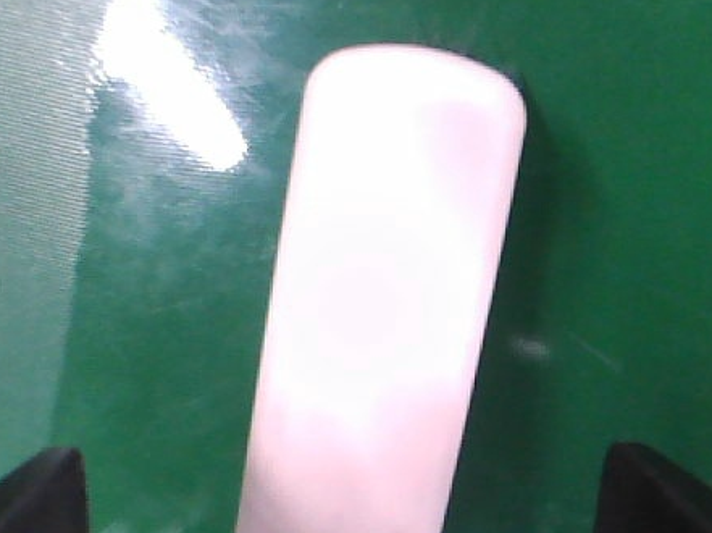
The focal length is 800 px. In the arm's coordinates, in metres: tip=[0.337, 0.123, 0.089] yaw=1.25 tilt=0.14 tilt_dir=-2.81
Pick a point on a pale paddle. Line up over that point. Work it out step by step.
Pale paddle: pixel (376, 349)
Where the gripper would land: (353, 438)
Gap right in the picture ≈ 0.004 m
Gap up in the picture ≈ 0.017 m
Picture right, in the arm's axes = (cos(yaw), sin(yaw)) = (cos(1.25), sin(1.25)) = (0.315, 0.949)
Picture up, in the arm's axes = (-sin(yaw), cos(yaw)) = (-0.949, 0.315)
Move = gap right × picture right + gap up × picture up = 0.004 × (0.315, 0.949) + 0.017 × (-0.949, 0.315) = (-0.015, 0.009) m
New position = tip + move = (0.337, 0.123) + (-0.015, 0.009) = (0.322, 0.132) m
Length of the move = √((-0.015)² + 0.009²) = 0.017 m
Already lined up (within 0.02 m)? 0.017 < 0.02, so yes
